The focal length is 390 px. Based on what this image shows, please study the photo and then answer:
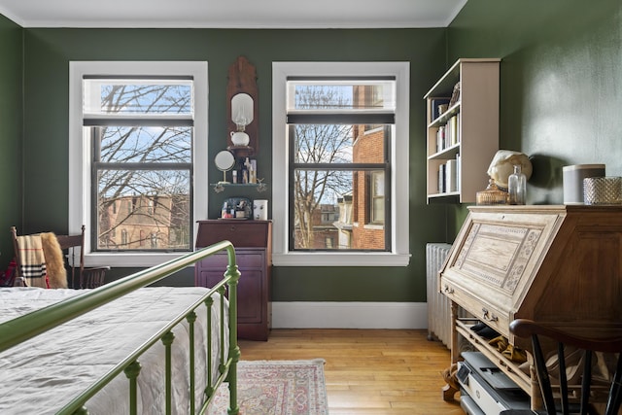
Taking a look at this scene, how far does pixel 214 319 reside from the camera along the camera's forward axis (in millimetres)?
1765

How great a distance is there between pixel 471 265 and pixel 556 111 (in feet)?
3.03

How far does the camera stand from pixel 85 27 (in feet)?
11.7

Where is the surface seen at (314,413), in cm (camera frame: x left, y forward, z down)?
(-2, 216, 114)

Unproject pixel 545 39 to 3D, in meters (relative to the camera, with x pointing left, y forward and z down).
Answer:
(-1.29, 2.13, -0.92)

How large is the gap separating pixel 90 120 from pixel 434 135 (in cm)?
311

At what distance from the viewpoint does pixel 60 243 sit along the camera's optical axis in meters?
3.35

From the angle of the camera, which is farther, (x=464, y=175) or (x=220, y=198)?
(x=220, y=198)

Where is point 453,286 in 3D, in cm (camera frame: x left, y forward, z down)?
(-77, 209, 42)

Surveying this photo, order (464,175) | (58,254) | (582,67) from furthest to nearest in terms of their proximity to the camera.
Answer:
(58,254), (464,175), (582,67)

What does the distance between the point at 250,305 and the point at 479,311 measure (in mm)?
1998

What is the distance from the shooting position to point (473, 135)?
2.54 metres

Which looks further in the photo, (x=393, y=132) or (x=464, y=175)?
(x=393, y=132)

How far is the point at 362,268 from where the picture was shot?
3.64m

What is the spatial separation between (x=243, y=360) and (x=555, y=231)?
7.50 feet

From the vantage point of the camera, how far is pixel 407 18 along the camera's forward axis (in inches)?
138

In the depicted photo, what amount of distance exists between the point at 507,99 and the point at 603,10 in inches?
32.1

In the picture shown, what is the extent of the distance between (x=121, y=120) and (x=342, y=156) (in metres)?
2.09

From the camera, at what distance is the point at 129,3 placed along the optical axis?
3209 mm

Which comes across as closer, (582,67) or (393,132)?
(582,67)

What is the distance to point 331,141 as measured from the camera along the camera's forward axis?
3730mm

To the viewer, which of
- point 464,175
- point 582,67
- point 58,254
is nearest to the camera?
point 582,67

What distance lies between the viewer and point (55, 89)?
11.7 ft
